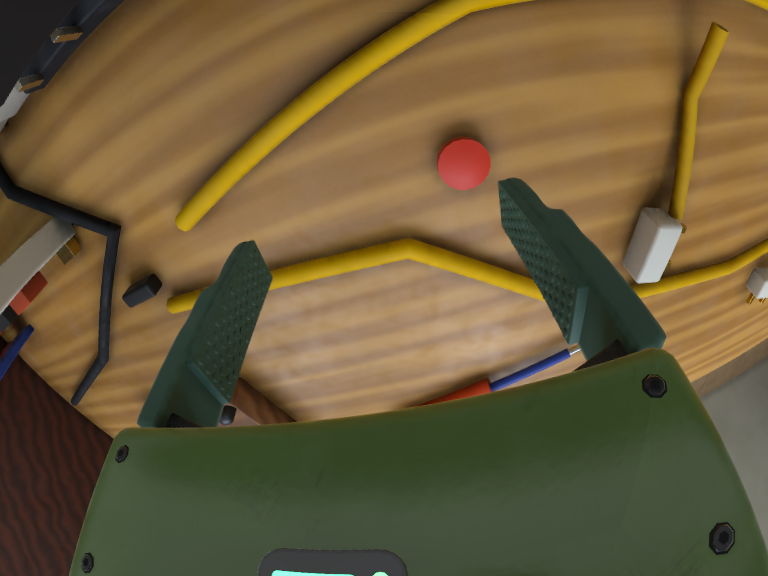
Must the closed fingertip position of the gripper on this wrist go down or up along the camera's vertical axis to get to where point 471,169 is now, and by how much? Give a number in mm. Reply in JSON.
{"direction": "up", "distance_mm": 62}

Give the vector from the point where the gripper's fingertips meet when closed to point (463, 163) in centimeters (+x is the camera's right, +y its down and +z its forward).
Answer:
(6.0, -6.5, 9.2)

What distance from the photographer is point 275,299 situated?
33.2 cm

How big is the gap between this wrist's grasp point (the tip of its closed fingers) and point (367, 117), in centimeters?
13.1

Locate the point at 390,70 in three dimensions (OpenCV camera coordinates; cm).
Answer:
(0.4, -14.9, 21.0)

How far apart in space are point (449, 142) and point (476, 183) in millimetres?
37

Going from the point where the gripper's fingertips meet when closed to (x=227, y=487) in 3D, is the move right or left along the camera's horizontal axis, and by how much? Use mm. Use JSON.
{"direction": "left", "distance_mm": 21}

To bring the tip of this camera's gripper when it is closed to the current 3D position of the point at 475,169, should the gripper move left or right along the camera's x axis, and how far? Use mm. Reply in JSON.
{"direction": "right", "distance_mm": 69}

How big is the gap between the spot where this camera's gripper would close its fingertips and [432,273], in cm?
18.0

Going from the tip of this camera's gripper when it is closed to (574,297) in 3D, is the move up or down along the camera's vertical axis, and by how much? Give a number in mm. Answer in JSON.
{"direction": "down", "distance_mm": 26}

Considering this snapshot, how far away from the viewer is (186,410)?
8.5 centimetres

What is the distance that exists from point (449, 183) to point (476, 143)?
3.6 cm

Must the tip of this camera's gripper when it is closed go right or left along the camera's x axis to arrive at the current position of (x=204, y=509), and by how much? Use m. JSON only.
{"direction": "left", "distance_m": 0.024}

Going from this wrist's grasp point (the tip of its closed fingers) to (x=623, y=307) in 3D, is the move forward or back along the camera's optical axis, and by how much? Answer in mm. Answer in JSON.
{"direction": "back", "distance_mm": 79}

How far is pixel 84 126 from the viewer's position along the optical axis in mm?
207

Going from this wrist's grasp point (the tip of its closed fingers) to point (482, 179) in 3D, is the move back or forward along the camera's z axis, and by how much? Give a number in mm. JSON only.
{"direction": "forward", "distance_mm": 102}

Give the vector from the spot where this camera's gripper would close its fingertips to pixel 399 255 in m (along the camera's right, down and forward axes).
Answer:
(0.016, -0.003, 0.140)

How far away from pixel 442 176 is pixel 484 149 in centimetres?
3.7

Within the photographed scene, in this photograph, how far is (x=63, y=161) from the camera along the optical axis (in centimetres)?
22.3

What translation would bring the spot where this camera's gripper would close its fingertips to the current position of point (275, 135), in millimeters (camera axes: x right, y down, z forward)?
(-72, -82, 77)
